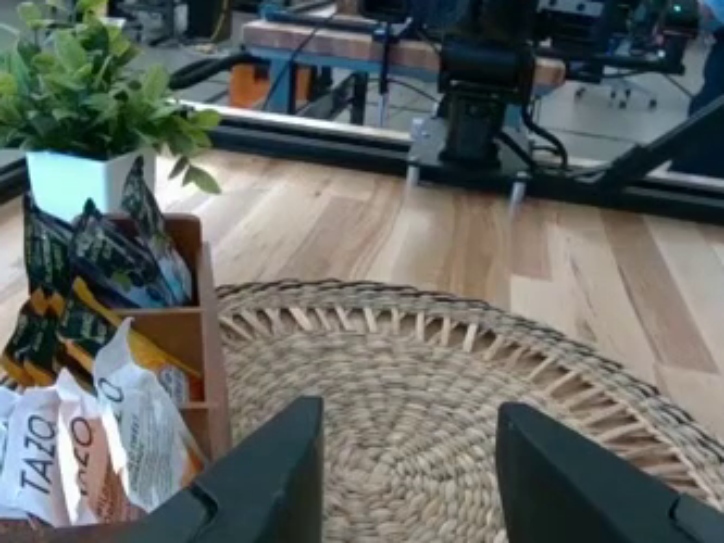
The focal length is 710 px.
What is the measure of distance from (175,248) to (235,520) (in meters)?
0.354

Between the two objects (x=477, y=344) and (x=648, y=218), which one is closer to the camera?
(x=477, y=344)

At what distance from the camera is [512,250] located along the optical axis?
1.879 feet

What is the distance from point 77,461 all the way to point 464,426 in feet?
0.631

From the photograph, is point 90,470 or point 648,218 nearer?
point 90,470

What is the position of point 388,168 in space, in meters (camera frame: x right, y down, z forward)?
(0.027, -0.106, 0.737)

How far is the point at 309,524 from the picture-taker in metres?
0.084

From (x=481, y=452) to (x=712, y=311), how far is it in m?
0.264

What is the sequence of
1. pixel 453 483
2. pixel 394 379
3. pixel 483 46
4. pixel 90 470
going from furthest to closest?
pixel 483 46 > pixel 394 379 > pixel 453 483 > pixel 90 470

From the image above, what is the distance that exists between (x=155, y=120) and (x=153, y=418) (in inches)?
12.51

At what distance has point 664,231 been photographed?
64.6 centimetres

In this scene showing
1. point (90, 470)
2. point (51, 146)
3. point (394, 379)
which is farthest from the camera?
point (51, 146)

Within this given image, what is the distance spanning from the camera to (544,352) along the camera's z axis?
41.4 cm

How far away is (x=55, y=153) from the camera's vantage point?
1.609 ft

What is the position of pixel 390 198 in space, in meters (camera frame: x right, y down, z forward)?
(0.026, -0.066, 0.656)

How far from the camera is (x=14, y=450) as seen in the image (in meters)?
0.212

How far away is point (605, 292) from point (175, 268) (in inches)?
12.16

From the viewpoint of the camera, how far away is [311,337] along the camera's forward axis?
408mm

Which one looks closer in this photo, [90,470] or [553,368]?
[90,470]

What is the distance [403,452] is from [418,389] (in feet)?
0.167

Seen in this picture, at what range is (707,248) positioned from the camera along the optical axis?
61.5 centimetres

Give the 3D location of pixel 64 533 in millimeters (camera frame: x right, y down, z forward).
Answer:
(-87, 76, 199)

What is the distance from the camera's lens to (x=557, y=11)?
1.823 ft
